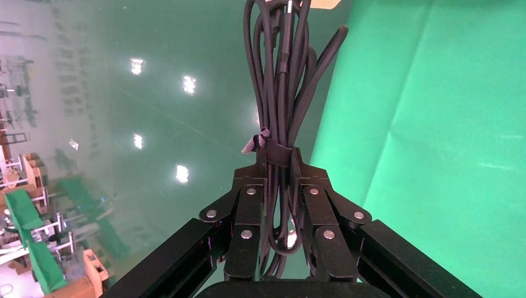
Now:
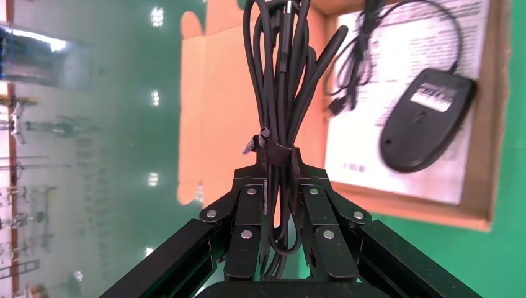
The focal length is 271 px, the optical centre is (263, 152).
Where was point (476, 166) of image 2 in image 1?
out of view
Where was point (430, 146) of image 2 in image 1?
out of view
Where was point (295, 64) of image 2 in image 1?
moved
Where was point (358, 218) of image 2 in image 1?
on the gripper
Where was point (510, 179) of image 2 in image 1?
out of view
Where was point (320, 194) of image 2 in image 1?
on the gripper
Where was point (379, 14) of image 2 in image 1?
out of view
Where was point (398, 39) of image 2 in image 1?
out of view
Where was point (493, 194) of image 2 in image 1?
out of view
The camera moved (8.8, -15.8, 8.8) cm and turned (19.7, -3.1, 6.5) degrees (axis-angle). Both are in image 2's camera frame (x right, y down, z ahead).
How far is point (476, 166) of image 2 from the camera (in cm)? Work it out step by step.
Same point in image 1: out of view, so can't triangulate
Estimated depth ≈ 24.3 cm
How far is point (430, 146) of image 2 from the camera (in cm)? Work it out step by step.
Same point in image 1: out of view, so can't triangulate
Estimated depth ≈ 25.3 cm
